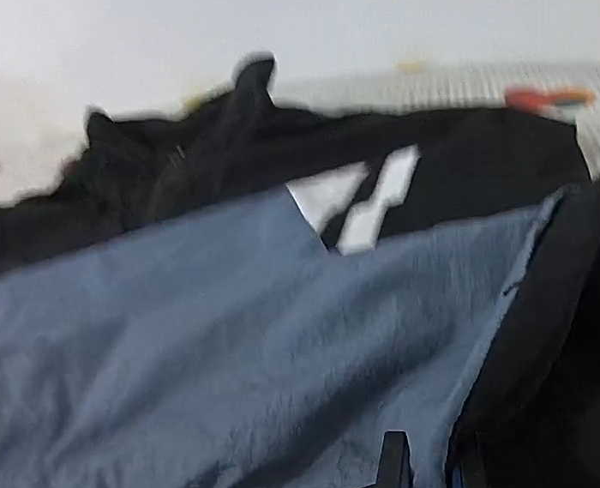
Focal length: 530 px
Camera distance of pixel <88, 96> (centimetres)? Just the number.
60.6
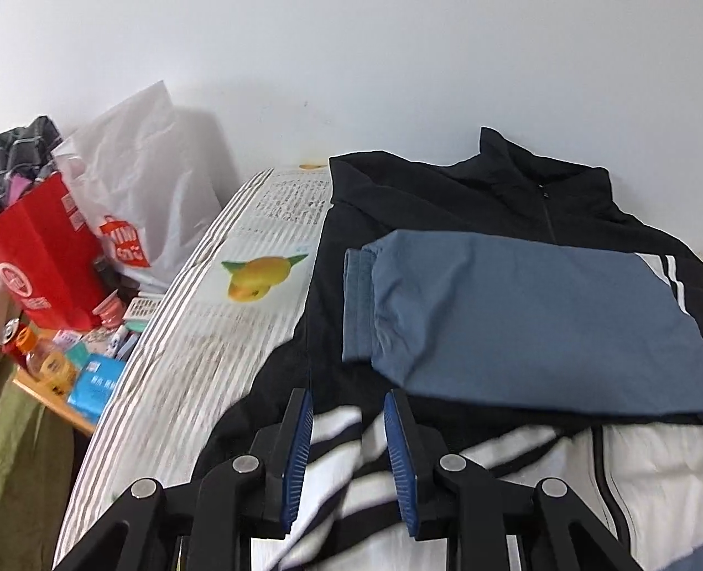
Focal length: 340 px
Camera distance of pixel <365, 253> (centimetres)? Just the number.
26.4
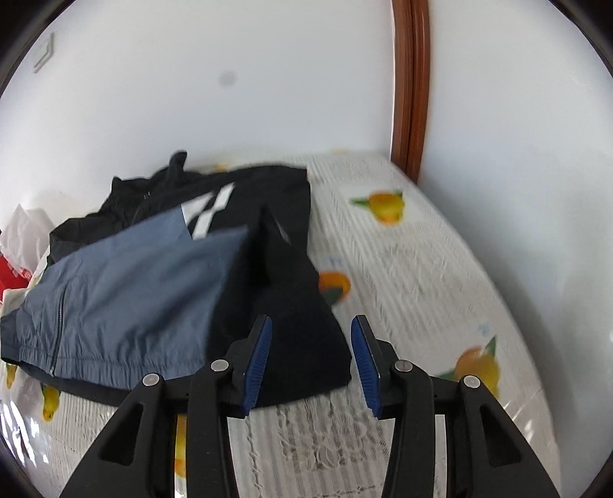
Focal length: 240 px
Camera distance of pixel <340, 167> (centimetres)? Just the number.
39.6
